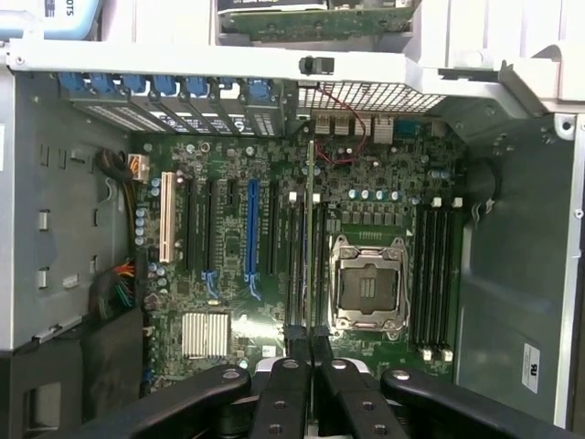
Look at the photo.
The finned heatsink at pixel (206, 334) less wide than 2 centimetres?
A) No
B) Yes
A
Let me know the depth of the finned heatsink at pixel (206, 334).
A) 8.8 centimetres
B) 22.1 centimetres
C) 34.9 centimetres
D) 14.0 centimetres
C
